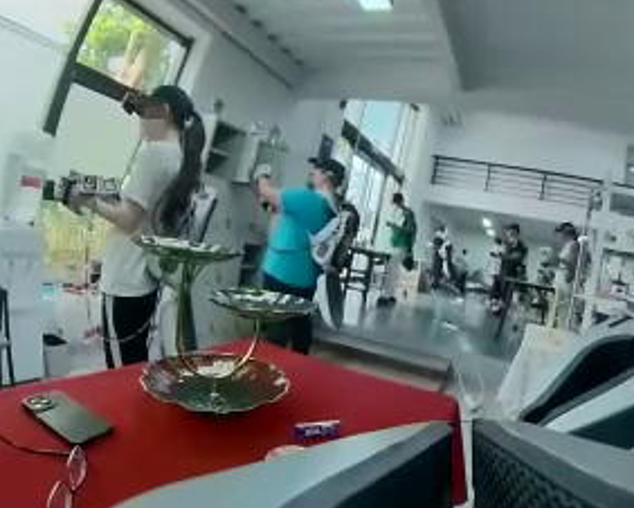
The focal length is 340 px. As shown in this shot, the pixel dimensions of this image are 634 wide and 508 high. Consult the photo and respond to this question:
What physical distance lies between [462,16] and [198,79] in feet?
7.32

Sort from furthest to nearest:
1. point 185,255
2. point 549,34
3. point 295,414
point 549,34 → point 295,414 → point 185,255

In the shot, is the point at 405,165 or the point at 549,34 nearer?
the point at 549,34

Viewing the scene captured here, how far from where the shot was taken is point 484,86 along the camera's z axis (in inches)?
106.50

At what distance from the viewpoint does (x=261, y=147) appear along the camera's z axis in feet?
10.51

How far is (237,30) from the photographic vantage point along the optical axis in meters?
2.97

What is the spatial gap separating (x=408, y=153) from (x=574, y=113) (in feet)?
8.75

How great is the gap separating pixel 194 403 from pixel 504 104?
3201mm

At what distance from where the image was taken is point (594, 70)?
1.98m

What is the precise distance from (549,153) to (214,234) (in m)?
4.26

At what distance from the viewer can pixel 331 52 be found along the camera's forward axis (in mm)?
3305

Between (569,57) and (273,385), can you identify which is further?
(569,57)

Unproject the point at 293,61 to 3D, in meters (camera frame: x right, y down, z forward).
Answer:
(-0.376, -2.098, 3.678)

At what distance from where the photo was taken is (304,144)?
13.936ft

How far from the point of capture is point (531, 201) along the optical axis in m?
3.97

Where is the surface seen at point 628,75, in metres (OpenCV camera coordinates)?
(2.409, -1.576, 1.811)

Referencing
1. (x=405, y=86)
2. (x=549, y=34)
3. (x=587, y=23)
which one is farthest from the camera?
(x=405, y=86)

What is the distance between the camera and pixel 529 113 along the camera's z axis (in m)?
2.52

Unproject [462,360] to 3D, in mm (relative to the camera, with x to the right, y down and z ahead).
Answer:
(1321, 1052, 2985)

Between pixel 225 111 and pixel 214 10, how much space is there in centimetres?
89.4

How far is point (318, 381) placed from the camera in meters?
0.81

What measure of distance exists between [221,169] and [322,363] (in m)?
2.32

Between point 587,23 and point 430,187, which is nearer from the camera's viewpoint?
point 587,23
